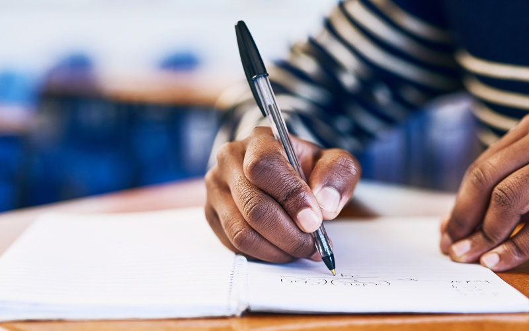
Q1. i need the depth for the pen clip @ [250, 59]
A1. approx. 37.4 cm

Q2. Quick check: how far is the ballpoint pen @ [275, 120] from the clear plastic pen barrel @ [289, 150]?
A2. approx. 1.9 cm

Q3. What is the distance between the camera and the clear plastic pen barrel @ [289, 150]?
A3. approx. 37.4 cm

